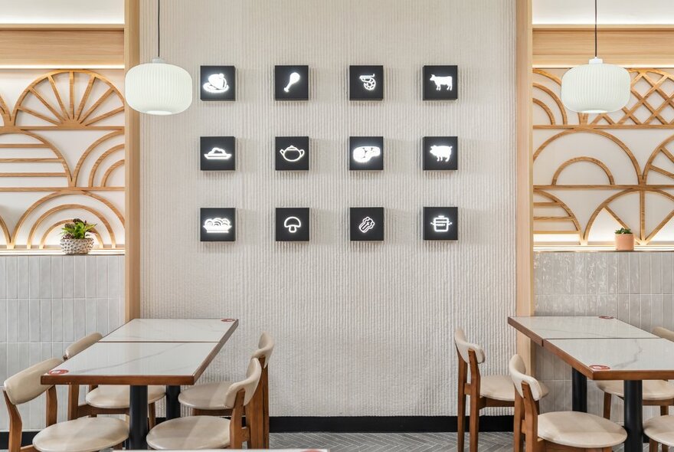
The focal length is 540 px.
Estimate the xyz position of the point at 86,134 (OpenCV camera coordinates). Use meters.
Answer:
(-1.77, -0.65, 3.81)

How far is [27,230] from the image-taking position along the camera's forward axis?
3787 millimetres

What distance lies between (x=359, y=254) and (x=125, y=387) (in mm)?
1628

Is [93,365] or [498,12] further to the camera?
[498,12]

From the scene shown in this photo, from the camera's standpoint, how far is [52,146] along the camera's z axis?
377 centimetres

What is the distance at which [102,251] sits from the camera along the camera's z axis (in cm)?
378

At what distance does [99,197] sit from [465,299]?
104 inches

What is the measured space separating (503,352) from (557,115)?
5.62 feet

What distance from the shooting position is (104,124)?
12.5 feet

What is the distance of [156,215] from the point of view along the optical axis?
359cm

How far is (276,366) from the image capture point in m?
3.62

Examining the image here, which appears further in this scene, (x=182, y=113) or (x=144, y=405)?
(x=182, y=113)

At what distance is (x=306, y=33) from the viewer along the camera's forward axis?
3.60 m

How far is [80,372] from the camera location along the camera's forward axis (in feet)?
7.54

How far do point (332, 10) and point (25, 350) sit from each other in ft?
9.92

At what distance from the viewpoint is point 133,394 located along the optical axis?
2.47 meters

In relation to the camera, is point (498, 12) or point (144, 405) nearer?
point (144, 405)

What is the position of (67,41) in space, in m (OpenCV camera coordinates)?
(-1.85, -1.27, 3.70)

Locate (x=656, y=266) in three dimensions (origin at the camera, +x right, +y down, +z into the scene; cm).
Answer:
(212, 27, 356)

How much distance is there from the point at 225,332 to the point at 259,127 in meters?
1.38

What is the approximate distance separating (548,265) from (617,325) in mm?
552
